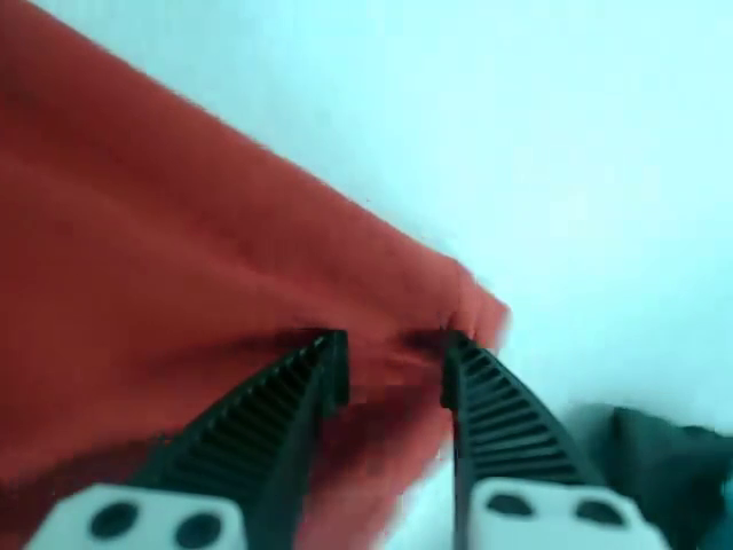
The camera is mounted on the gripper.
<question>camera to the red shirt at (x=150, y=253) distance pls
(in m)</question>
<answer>0.123 metres</answer>
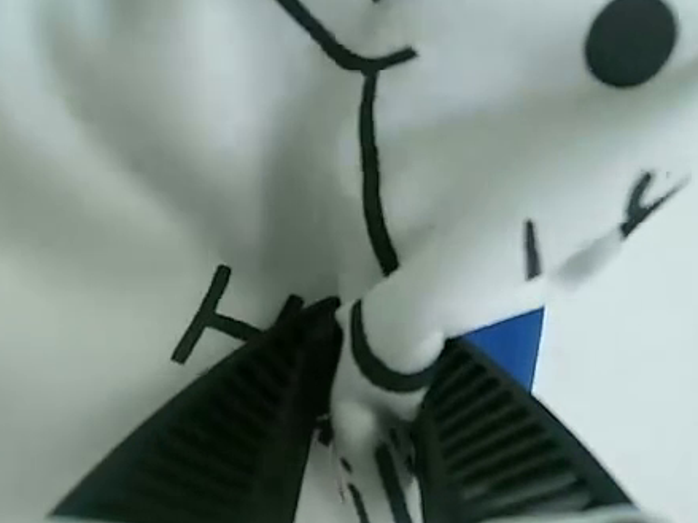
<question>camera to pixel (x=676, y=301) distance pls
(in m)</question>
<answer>0.243 metres</answer>
